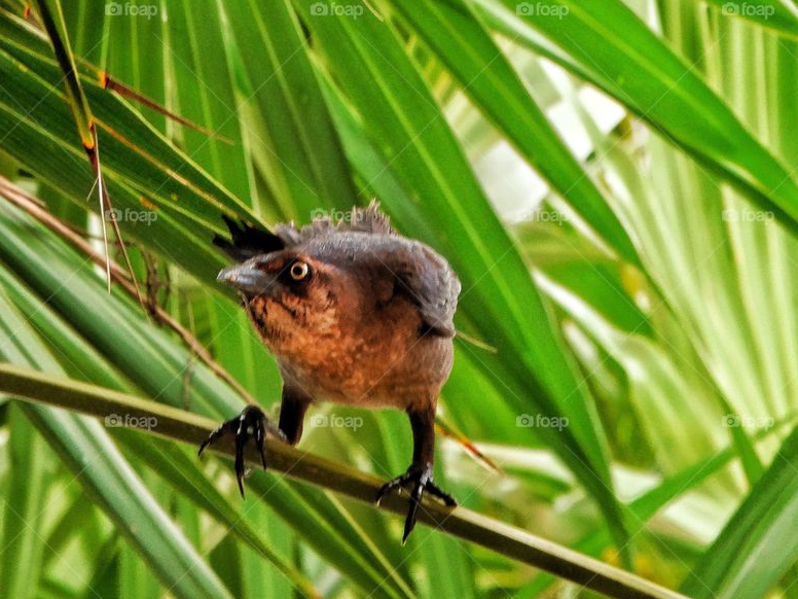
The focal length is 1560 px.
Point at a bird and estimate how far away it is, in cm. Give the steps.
Position in the image: (347, 329)
Edges: (294, 224), (448, 505)
Size in the image = √((448 - 294)² + (505 - 224)²) = 320 px
Real size ≈ 14.5 cm
Depth = focal length × real size / size in the image = 1560 × 14.5 / 320 = 70.7 cm
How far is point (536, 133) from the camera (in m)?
0.777
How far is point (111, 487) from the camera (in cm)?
70.0
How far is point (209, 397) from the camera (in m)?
0.735
